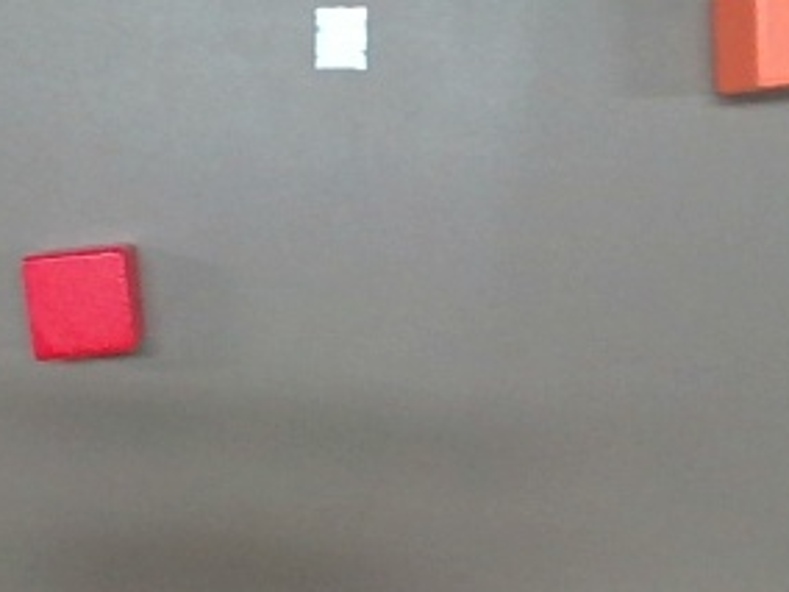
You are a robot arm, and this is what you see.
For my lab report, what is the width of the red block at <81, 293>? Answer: 0.051 m
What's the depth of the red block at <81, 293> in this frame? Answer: 0.509 m
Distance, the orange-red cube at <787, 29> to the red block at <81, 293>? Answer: 0.346 m
